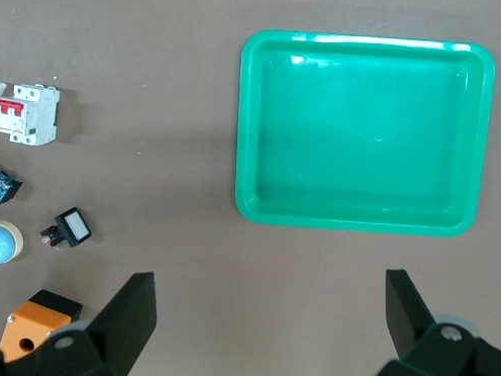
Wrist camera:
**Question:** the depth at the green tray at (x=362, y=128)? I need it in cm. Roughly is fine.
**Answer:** That's 55 cm.

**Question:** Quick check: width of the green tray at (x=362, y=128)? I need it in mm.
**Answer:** roughly 331 mm

